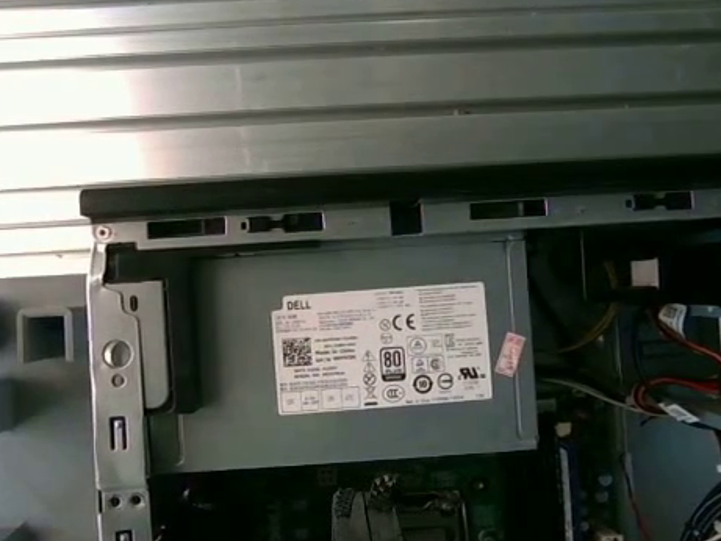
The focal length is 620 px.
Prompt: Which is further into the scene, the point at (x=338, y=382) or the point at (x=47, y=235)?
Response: point at (x=47, y=235)

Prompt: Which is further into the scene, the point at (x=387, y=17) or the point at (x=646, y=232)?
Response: point at (x=387, y=17)

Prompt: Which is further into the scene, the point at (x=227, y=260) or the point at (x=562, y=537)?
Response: point at (x=562, y=537)

